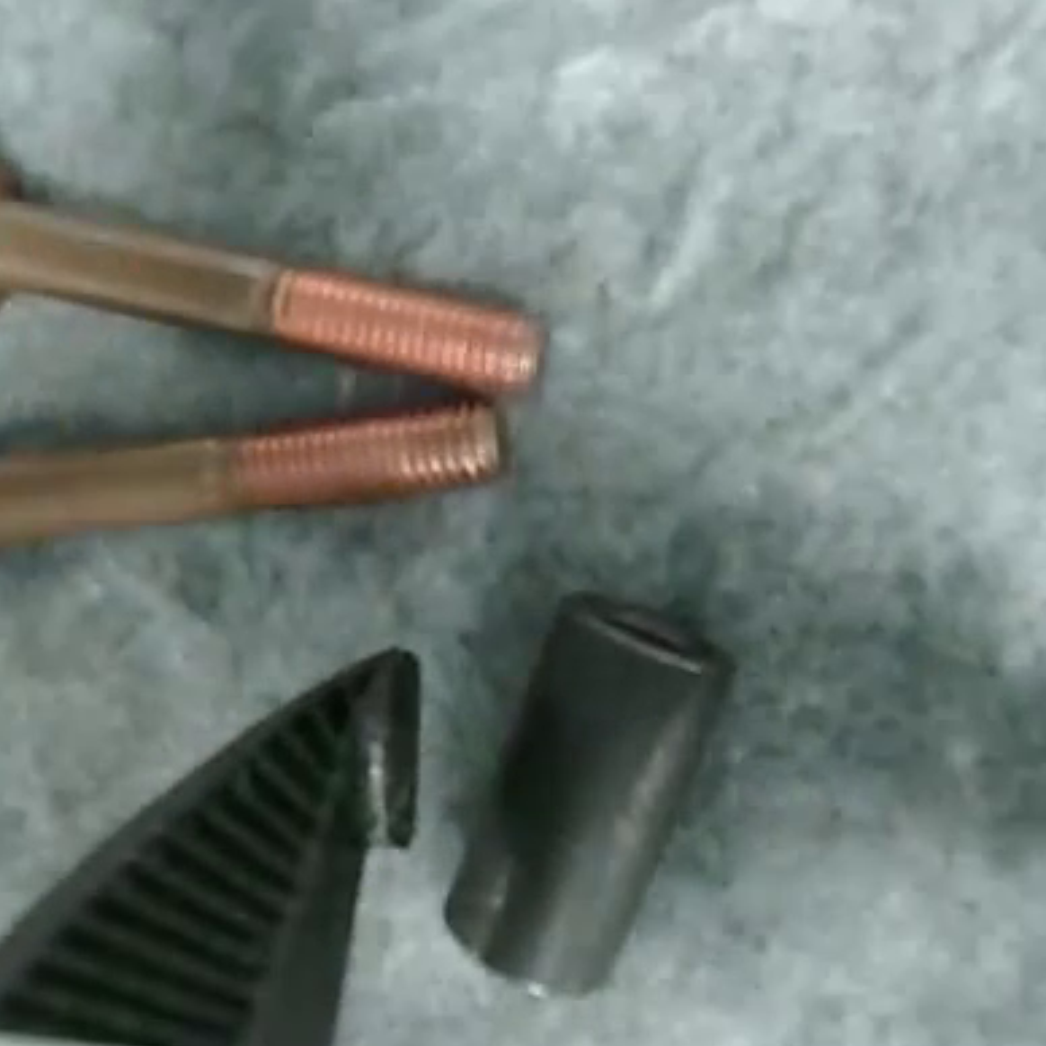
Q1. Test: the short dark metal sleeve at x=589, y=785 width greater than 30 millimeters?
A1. nope

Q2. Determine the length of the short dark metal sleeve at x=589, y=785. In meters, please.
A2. 0.039 meters

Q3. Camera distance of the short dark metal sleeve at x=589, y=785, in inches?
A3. 4.7 inches

